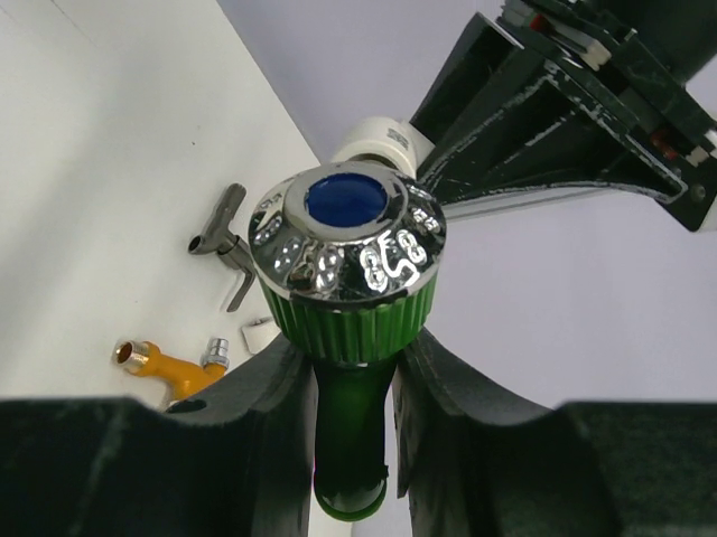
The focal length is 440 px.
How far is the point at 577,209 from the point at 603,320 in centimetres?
21.4

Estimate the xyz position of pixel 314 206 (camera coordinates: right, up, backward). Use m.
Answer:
(-0.009, 0.013, -0.085)

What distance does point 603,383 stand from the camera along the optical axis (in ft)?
1.934

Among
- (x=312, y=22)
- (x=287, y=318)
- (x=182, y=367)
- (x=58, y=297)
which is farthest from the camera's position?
(x=312, y=22)

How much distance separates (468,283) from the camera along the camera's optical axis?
767mm

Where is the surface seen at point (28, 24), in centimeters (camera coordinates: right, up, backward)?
(-23.4, 17.7, -30.7)

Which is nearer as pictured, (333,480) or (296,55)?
(333,480)

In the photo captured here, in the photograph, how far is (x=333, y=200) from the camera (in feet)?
0.282

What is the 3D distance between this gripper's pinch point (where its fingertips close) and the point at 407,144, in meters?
0.081

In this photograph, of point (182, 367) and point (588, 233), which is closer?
point (182, 367)

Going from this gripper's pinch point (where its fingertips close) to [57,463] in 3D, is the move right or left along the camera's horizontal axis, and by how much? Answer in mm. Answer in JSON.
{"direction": "left", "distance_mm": 20}

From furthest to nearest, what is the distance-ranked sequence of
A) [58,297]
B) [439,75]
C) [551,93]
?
[58,297] → [439,75] → [551,93]

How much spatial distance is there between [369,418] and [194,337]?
0.337 metres

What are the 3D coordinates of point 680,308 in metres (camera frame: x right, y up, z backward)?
(0.441, -0.047, -0.595)

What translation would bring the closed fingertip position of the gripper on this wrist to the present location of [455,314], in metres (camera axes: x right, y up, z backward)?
(0.165, -0.053, -0.598)

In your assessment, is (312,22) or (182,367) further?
(312,22)

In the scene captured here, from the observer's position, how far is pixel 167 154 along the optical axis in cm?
40.6

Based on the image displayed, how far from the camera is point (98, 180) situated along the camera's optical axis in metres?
0.338

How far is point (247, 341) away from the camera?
1.512 ft

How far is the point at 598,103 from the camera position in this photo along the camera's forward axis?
158 mm

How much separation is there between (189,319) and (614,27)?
37.5 centimetres

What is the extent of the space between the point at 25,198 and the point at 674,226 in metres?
0.791

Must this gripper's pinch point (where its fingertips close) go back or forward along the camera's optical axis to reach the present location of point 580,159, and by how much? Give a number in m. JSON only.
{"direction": "forward", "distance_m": 0.038}

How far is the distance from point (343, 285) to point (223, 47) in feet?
1.748

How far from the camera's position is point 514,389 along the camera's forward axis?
0.638m

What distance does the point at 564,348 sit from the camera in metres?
0.638

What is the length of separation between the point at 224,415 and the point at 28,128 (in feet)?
1.083
